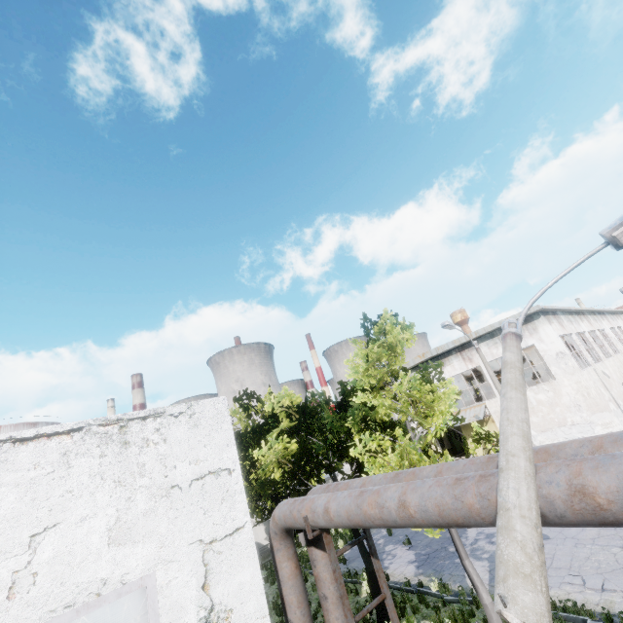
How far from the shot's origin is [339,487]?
6945 mm

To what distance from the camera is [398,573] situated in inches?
564

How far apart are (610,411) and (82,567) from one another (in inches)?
1065

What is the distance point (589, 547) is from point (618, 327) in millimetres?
37108

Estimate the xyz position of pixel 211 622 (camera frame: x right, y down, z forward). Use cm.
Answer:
(-176, 549, 550)

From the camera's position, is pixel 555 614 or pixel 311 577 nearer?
pixel 555 614

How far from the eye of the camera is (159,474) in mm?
6121

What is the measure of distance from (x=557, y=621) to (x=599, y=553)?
172 inches

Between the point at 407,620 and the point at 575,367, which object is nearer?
the point at 407,620

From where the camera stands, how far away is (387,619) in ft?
36.5

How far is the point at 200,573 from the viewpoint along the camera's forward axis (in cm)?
573

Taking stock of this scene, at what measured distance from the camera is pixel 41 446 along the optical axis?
5.39 m

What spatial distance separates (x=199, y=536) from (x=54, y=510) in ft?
8.14

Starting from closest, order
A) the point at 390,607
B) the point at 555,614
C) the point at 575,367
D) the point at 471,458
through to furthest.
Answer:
the point at 471,458, the point at 390,607, the point at 555,614, the point at 575,367

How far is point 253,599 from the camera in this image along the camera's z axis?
19.6 feet

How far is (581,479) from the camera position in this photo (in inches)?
115

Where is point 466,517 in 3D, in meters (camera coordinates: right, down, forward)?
(1.85, 2.46, 3.72)

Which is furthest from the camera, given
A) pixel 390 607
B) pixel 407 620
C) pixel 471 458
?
pixel 407 620

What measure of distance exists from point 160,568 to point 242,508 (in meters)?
1.70

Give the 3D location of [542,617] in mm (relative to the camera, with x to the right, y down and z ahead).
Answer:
(1671, 2213, 2252)

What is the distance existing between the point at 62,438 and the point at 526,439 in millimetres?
7212

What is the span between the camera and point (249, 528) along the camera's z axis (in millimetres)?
6527

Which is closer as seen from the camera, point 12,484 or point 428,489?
point 428,489
